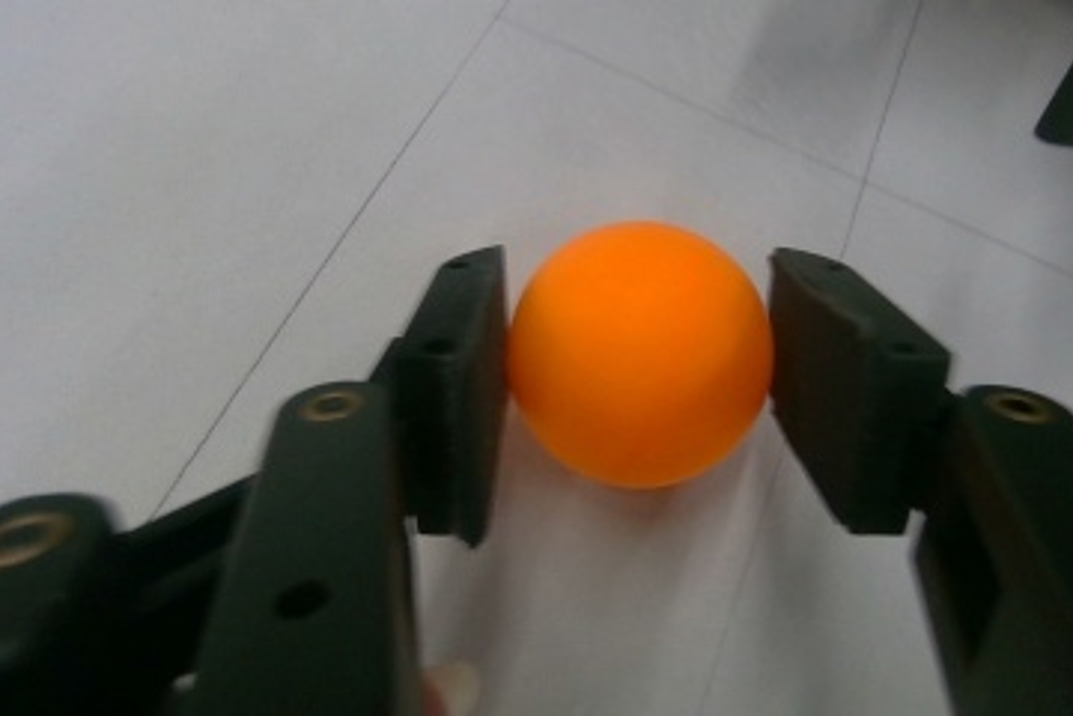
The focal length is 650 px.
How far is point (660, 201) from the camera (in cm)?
13.8
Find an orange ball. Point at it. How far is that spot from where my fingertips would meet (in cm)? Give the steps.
Where the fingertips would meet: at (624, 330), depth ≈ 10.8 cm
Orange ball: at (642, 329), depth ≈ 8.7 cm
Forward = object depth - fingertip depth = 8.7 - 10.8 = -2.1 cm
Right of the fingertips ≈ 0.2 cm
Down from the fingertips ≈ 0.1 cm
Total distance = sqrt(forward^2 + right^2 + down^2) = sqrt((-2.1)^2 + 0.2^2 + 0.1^2) = 2.1 cm
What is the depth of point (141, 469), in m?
0.10
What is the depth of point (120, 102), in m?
0.13
